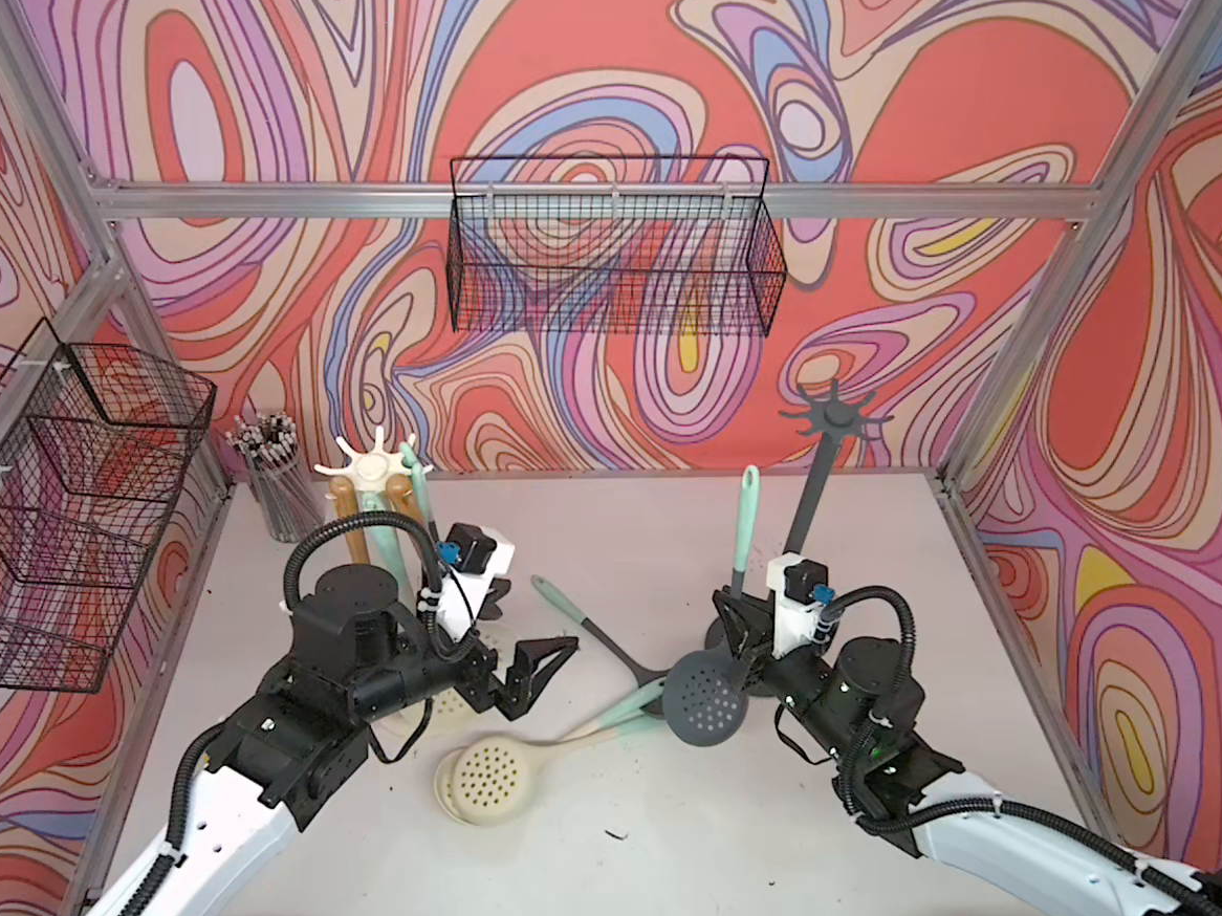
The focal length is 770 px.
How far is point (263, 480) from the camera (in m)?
1.04
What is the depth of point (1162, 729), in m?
0.84
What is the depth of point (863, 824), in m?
0.62
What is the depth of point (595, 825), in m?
0.88
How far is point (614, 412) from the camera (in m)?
1.19
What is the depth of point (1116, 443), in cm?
90.2
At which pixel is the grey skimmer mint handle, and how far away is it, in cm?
(418, 474), 67.5 cm
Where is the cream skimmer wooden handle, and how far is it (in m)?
(399, 491), 0.650 m
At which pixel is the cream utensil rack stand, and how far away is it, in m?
(374, 467), 0.677 m
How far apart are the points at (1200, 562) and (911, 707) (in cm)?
43.8
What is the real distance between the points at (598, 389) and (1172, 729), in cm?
80.7
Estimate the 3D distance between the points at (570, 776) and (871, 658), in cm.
41.9
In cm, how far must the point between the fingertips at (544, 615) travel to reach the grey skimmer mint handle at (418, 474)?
16.8
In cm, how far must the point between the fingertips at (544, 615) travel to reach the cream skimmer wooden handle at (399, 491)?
16.8
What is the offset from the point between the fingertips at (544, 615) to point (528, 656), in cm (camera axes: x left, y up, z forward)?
1.1, -2.3, -10.0
